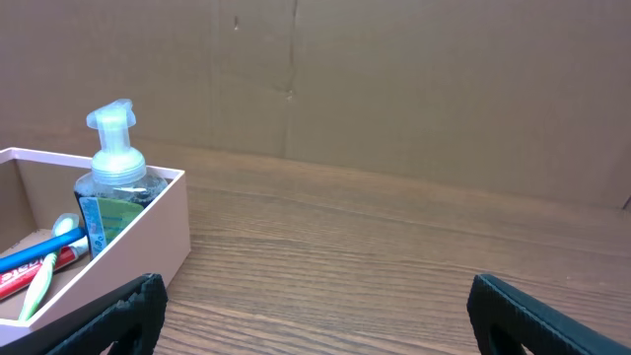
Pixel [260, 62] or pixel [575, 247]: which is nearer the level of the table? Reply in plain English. Pixel [575, 247] is lower.
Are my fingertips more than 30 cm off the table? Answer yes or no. No
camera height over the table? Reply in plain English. The camera is at 25.8 cm.
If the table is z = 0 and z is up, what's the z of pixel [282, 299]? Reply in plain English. Its height is 0.0 cm.
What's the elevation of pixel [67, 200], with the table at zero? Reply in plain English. It's 4.4 cm up.
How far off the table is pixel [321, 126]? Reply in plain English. Its height is 7.5 cm.
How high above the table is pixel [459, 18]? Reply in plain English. It's 28.3 cm up.
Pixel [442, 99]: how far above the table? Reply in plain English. Its height is 15.5 cm.
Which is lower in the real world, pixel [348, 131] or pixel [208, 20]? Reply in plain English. It's pixel [348, 131].
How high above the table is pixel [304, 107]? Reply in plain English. It's 10.8 cm up.
